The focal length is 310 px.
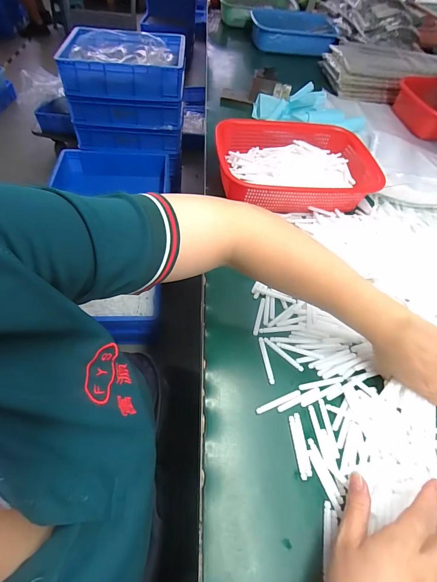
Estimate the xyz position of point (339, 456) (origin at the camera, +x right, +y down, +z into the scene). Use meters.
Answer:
(0.128, 0.175, 0.364)

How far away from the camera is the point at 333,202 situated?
1.788 ft

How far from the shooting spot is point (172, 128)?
41.84 inches

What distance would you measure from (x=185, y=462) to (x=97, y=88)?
3.544ft

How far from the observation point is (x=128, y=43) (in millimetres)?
1001

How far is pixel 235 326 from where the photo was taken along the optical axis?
0.42m

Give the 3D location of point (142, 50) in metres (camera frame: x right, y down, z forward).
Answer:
(-0.262, -0.831, 0.960)

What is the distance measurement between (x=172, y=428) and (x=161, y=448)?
34 mm

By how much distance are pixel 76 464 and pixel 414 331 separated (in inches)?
13.16

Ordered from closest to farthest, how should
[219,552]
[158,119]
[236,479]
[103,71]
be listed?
[219,552]
[236,479]
[103,71]
[158,119]

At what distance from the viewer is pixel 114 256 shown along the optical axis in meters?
0.22

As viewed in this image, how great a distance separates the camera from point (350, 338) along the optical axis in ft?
1.42

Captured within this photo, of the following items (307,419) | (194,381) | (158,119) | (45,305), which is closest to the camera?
(45,305)

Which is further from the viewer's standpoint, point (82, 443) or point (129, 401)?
point (129, 401)

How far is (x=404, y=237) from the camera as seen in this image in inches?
21.81

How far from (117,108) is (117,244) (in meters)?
1.01

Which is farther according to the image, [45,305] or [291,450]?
[291,450]

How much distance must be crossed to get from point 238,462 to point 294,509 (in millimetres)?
65

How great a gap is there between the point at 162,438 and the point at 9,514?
14.80 inches

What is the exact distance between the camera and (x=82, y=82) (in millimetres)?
906

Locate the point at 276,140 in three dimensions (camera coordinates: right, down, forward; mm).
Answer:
(117, -314, 618)

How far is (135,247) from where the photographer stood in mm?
225

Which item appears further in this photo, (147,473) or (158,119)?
(158,119)
